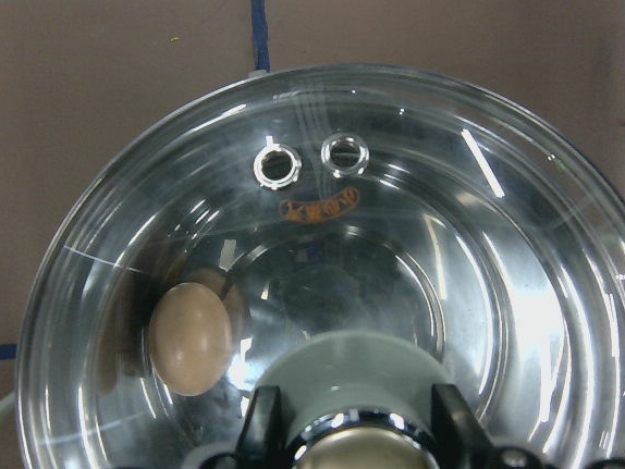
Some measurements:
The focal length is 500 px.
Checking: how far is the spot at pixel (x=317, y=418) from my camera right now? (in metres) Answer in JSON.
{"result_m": 0.132}
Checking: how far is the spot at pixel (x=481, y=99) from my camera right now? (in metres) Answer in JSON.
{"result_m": 0.184}
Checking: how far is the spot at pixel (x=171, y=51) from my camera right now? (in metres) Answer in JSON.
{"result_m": 0.314}
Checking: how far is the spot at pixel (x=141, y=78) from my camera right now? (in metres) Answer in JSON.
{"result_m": 0.315}
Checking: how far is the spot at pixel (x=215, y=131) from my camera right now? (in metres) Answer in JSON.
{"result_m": 0.196}
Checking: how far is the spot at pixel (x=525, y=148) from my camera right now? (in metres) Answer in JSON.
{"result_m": 0.189}
